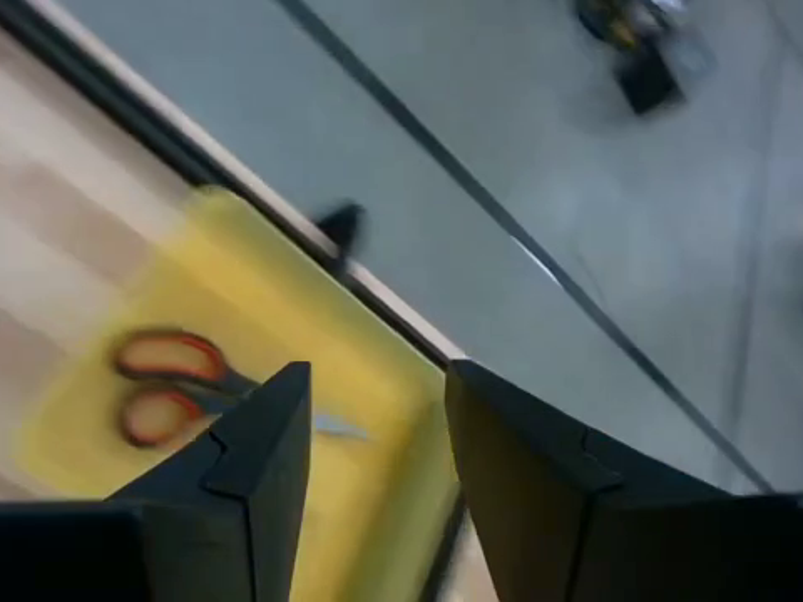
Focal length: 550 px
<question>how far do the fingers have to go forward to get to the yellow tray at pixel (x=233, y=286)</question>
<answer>11 in.</answer>
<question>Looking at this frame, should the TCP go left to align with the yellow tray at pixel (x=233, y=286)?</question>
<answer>Yes.</answer>
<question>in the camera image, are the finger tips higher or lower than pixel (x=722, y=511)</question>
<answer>Higher.</answer>
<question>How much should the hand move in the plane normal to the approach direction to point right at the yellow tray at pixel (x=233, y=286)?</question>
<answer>3 in to the left / 3 in down.</answer>
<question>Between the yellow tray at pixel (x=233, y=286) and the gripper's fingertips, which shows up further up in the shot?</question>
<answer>The yellow tray at pixel (x=233, y=286).</answer>
